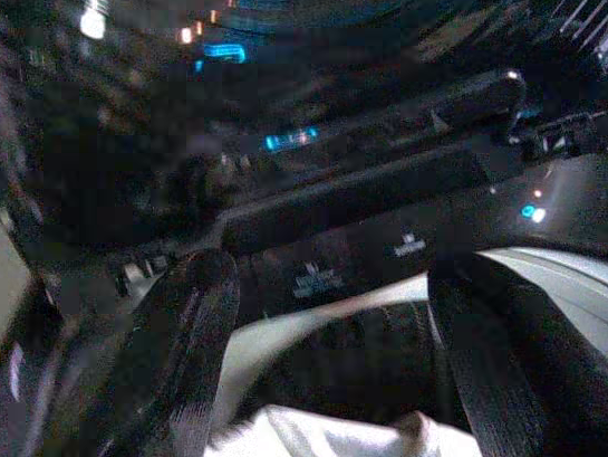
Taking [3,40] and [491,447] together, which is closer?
[491,447]

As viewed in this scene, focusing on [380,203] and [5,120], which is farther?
[380,203]

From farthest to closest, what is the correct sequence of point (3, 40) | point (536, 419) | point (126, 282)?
point (126, 282) > point (3, 40) > point (536, 419)

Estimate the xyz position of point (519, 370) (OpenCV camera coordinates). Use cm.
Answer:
(3.1, 2.1, 6.6)

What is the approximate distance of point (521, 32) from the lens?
1.007 feet

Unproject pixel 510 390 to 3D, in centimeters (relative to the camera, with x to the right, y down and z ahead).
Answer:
(3.1, 2.5, 7.0)

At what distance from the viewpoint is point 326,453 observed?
27.0 centimetres

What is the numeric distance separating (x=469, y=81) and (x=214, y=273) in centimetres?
28.3

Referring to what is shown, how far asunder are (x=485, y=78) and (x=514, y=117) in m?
0.040

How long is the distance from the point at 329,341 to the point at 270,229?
0.125 m

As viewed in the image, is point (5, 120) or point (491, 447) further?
point (5, 120)

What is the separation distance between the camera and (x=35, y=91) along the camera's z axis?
243mm

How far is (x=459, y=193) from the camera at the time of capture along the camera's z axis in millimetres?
353

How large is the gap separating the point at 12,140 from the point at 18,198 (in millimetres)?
37

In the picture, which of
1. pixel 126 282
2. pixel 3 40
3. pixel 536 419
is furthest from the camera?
pixel 126 282

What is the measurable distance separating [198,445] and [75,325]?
0.289m

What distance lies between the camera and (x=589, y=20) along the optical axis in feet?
1.022

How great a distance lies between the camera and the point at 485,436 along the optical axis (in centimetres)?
7.9

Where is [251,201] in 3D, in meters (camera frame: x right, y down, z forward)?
(-0.037, -0.019, 0.324)

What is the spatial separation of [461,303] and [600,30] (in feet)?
1.067

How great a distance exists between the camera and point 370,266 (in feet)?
1.244

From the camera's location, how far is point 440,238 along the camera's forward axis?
374mm

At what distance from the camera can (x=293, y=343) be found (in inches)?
15.77
